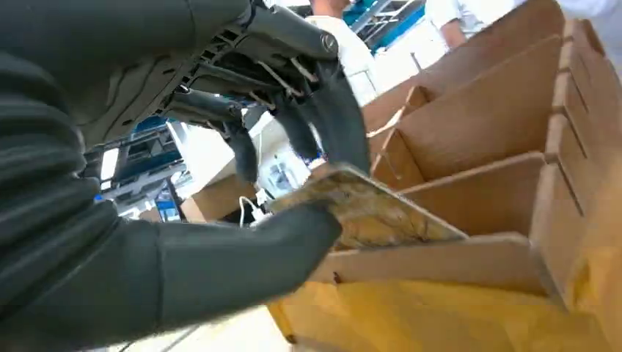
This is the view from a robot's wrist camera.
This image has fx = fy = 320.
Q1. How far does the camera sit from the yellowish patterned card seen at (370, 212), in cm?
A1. 10.6 cm from the camera.

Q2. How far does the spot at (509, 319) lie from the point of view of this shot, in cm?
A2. Its depth is about 9.9 cm.

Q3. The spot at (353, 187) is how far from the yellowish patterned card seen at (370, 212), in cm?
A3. 1.7 cm or so.

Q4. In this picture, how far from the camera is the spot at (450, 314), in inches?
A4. Looks like 4.6 in.

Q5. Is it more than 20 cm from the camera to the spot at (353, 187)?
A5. No.

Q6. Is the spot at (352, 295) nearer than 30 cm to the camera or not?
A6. Yes.

